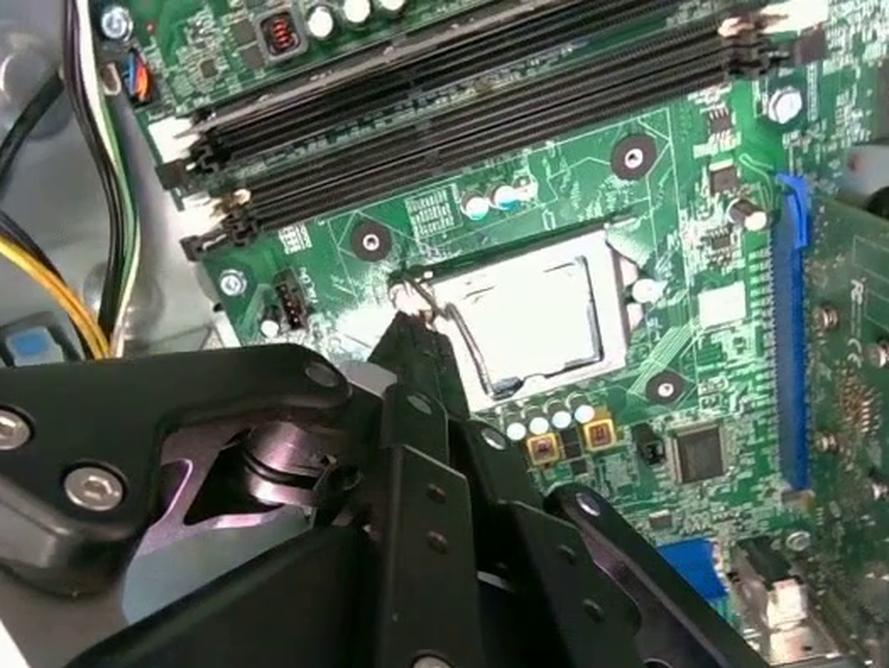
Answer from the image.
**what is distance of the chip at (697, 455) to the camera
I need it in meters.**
About 0.227 m.

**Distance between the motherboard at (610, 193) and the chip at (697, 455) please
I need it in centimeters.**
I'd say 9.7 cm.

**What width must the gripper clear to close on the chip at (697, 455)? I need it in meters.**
That'd be about 0.016 m.

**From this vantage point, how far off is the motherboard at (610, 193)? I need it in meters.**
0.187 m.

